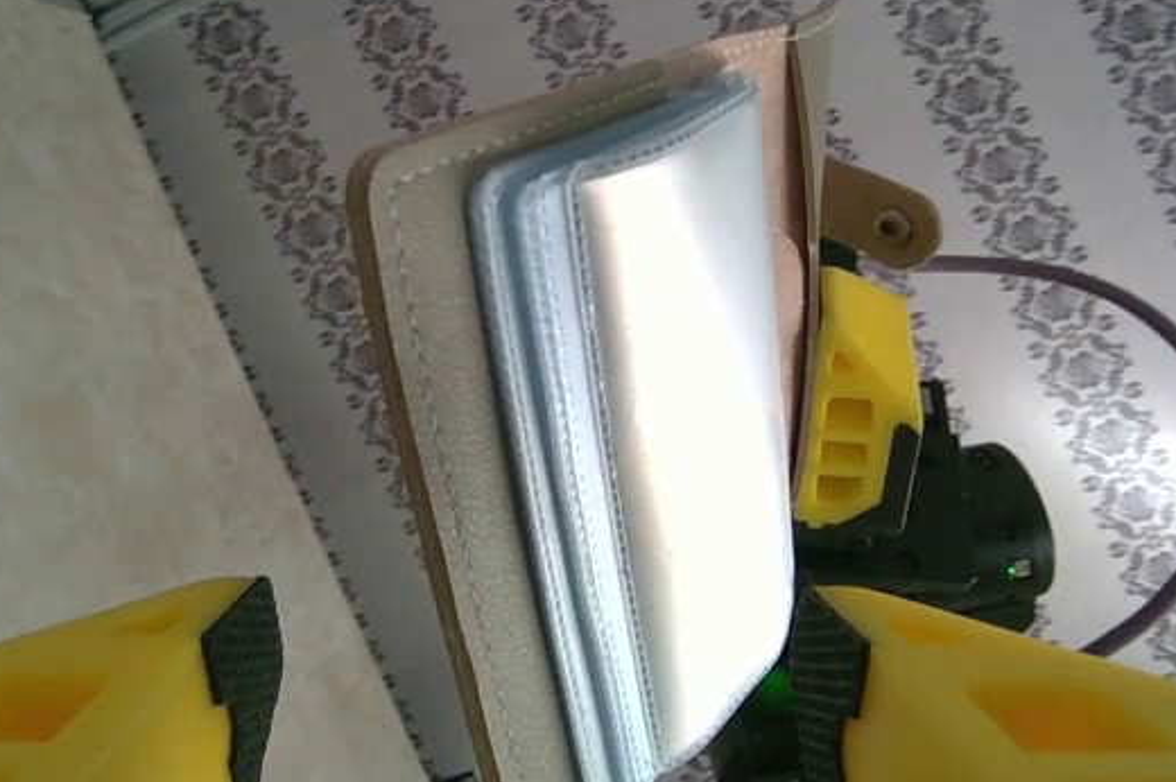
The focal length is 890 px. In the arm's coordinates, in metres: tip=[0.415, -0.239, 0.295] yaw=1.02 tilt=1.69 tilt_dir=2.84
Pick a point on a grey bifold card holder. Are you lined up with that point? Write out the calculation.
Grey bifold card holder: pixel (586, 254)
Spot straight below the gripper: left of the image
Gap right in the image: about -0.031 m, ignoring height (the point only appears right of the landing spot because of the viewpoint)
Gap up in the image: about 0.020 m
Image right, in the arm's axes = (cos(yaw), sin(yaw)) = (cos(1.02), sin(1.02)) = (0.523, 0.852)
Image up, in the arm's axes = (-sin(yaw), cos(yaw)) = (-0.852, 0.523)
Move = gap right * image right + gap up * image up = -0.031 * (0.523, 0.852) + 0.020 * (-0.852, 0.523) = (-0.033, -0.016) m
New position = tip + move = (0.415, -0.239) + (-0.033, -0.016) = (0.382, -0.255) m
Distance to move = sqrt((-0.033)^2 + (-0.016)^2) = 0.037 m
Lined up (within 0.02 m)? 0.037 >= 0.02, so no
